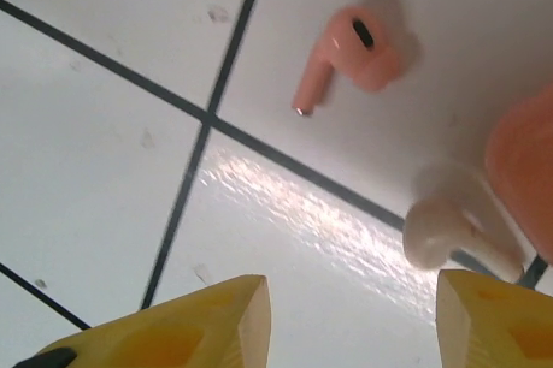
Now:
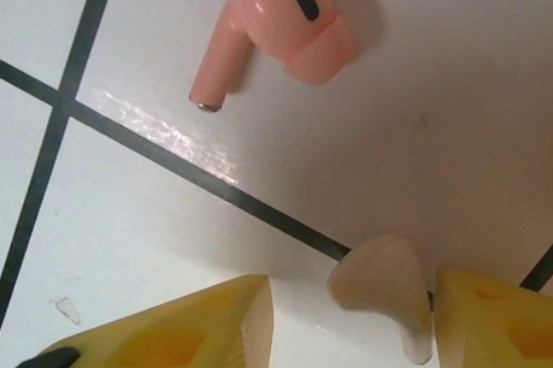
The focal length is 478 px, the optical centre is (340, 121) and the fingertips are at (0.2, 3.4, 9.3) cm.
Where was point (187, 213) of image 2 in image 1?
[289, 195]
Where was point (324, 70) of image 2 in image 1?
[379, 81]
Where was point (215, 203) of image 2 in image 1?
[308, 187]
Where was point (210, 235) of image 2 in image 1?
[304, 210]
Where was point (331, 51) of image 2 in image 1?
[383, 68]
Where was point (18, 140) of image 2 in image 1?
[177, 146]
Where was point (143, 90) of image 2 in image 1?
[262, 108]
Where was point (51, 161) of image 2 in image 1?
[198, 161]
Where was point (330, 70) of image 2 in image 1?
[383, 81]
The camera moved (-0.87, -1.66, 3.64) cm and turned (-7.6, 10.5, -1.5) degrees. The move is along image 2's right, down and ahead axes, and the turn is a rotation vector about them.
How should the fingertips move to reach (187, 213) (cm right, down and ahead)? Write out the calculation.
Same point in image 1: (289, 195)
Lens distortion: small
With the camera's turn undone = (289, 195) rotated by (7.6, -10.5, 1.5) degrees = (197, 130)
Shift in y = 130 - 213 = -83 px
Pixels from centre = 130 - 121 = 9 px
Depth = (focal length × move down - pixels from centre × move ahead) / shift = (478 × (-1.66) - 9 × 3.64) / (-83) = (-793.48 - 32.76) / (-83) = -826.24 / (-83) = 10.0 cm
Right of the camera = (x - centre x) × depth / focal length = (187 - 340) × 10.0 / 478 = -3.2 cm
Down from the camera = (y - centre y) × depth / focal length = (213 - 121) × 10.0 / 478 = 1.9 cm
Offset = (right, down, depth) - fingertips = (-3.2, 1.9, 10.0) - (0.2, 3.4, 9.3) = (-3.4, -1.5, 0.7) cm
Would closing now pinch that exact spot? maybe
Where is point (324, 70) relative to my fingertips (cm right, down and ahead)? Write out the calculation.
Same point in image 1: (379, 81)
Lens distortion: small
With the camera's turn undone = (379, 81) rotated by (7.6, -10.5, 1.5) degrees = (293, 16)
Shift in y = 16 - 70 = -54 px
Pixels from centre = 16 - 121 = -105 px
Depth = (focal length × move down - pixels from centre × move ahead) / shift = (478 × (-1.66) - (-105) × 3.64) / (-54) = (-793.48 - (-382.2)) / (-54) = -411.28 / (-54) = 7.6 cm
Right of the camera = (x - centre x) × depth / focal length = (324 - 340) × 7.6 / 478 = -0.3 cm
Down from the camera = (y - centre y) × depth / focal length = (70 - 121) × 7.6 / 478 = -0.8 cm
Offset = (right, down, depth) - fingertips = (-0.3, -0.8, 7.6) - (0.2, 3.4, 9.3) = (-0.5, -4.2, -1.7) cm
Would closing now pinch that exact spot? no
